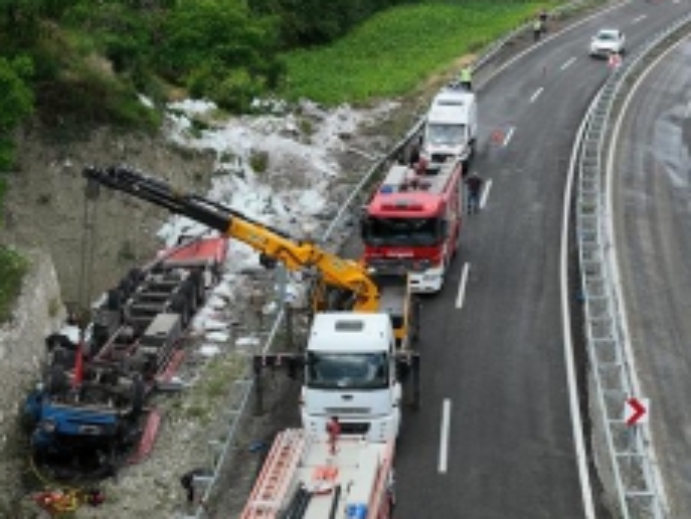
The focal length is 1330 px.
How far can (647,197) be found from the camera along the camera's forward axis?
1988 inches

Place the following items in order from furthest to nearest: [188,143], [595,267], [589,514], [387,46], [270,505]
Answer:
[387,46]
[188,143]
[595,267]
[589,514]
[270,505]

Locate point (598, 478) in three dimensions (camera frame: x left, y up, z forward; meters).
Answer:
(-5.82, -5.04, 30.84)

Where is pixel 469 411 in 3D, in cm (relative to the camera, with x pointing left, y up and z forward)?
(-313, -388, 3391)

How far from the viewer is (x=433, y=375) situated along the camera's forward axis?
35988 millimetres

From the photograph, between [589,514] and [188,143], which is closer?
[589,514]

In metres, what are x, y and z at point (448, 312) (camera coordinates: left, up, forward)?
(-3.05, -1.58, 39.96)

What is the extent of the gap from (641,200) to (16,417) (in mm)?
26025

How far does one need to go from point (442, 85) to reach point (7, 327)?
35676 mm

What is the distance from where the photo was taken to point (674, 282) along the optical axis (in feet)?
139

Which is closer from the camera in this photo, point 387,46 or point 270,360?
point 270,360

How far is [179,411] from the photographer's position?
34.7 meters

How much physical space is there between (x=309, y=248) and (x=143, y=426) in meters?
6.25

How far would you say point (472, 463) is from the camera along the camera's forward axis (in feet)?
103

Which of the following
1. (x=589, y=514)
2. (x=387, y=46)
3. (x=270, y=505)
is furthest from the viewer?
(x=387, y=46)

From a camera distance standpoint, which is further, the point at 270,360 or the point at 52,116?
the point at 52,116

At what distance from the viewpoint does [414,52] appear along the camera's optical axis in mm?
75824

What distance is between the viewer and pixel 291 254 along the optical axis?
1352 inches

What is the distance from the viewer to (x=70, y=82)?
48.6 metres

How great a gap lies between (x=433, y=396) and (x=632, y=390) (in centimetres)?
506

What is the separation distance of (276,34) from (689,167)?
82.6 feet

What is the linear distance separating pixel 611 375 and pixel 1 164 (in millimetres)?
18536

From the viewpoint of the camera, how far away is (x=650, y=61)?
7180cm
